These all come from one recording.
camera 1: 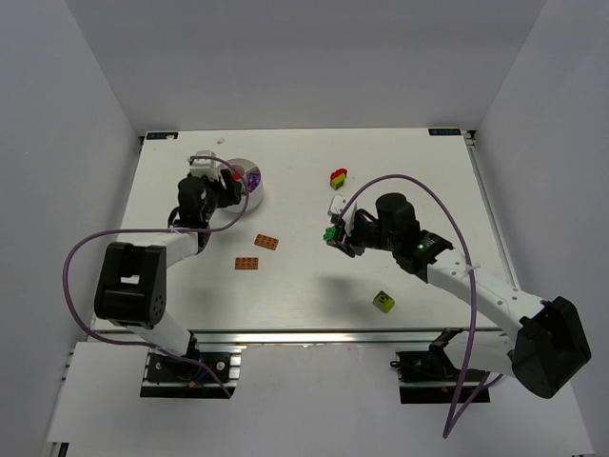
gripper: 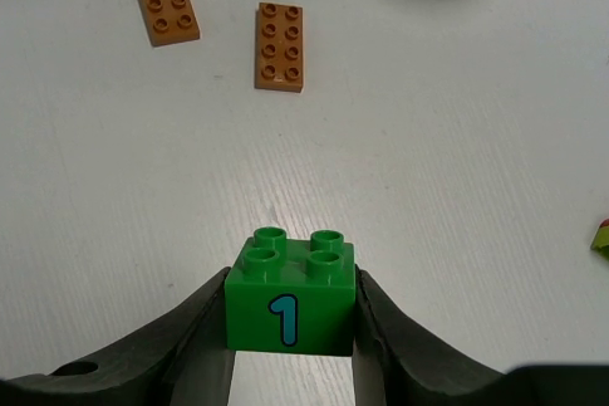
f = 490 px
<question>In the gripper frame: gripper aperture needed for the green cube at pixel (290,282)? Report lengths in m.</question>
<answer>Approx. 0.032 m</answer>
